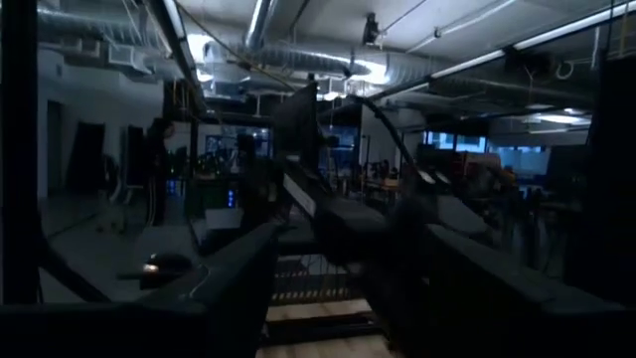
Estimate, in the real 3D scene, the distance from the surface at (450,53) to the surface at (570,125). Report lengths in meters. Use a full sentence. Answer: The surface at (450,53) and the surface at (570,125) are 2.038 meters apart.
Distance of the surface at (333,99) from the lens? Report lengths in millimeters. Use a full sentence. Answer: The camera sees the surface at (333,99) at a depth of 5171 millimeters.
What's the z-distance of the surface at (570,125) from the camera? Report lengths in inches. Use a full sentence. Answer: The estimated depth of the surface at (570,125) from the camera is 182.4 inches.
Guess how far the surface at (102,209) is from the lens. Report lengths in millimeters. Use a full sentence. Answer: Along the camera's viewing axis, the surface at (102,209) is 4381 millimeters out.
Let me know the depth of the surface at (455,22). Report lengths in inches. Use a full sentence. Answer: In camera coordinates, the surface at (455,22) has a depth of 151.5 inches.
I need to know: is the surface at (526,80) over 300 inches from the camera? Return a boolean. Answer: False
